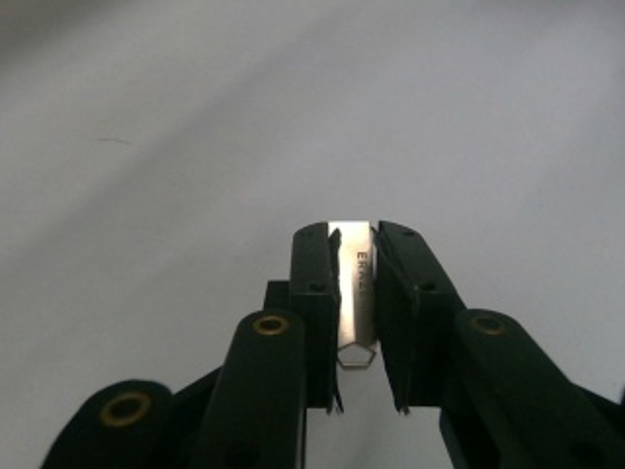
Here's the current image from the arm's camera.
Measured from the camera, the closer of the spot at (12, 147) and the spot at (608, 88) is the spot at (12, 147).
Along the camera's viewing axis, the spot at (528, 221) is sixteen centimetres out.
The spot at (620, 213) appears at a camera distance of seventeen centimetres.
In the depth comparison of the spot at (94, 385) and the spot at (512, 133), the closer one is the spot at (94, 385).
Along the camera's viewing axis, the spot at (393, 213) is sixteen centimetres out.
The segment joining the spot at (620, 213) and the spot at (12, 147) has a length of twenty-three centimetres.
